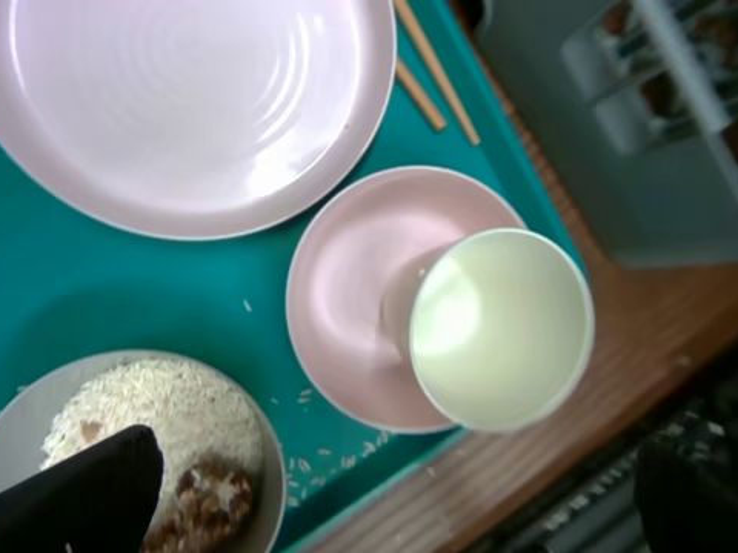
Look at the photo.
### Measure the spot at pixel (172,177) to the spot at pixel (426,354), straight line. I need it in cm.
15.2 centimetres

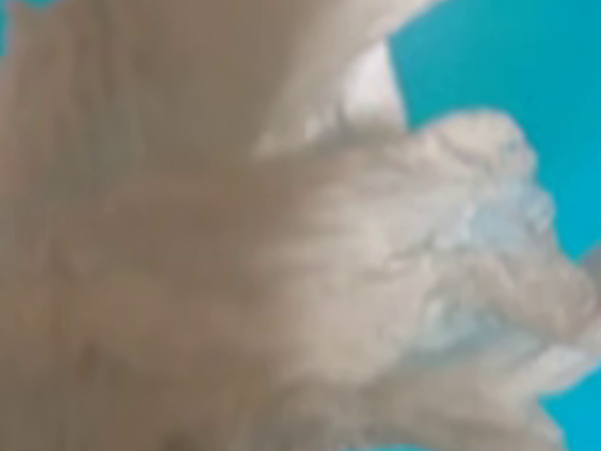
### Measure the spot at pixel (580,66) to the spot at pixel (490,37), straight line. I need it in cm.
2.3 centimetres

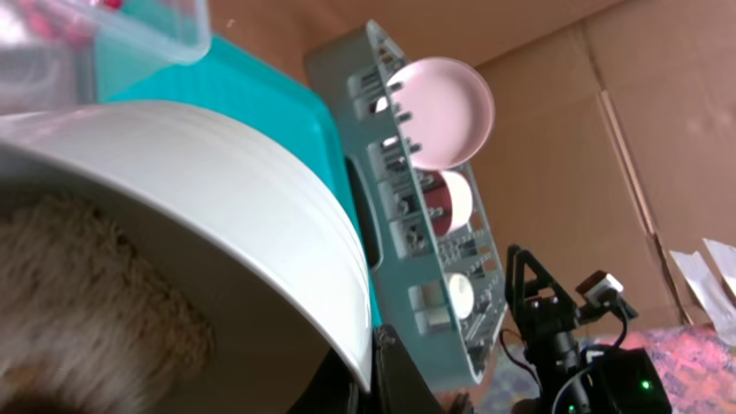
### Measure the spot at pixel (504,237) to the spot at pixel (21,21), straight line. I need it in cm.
104.4 centimetres

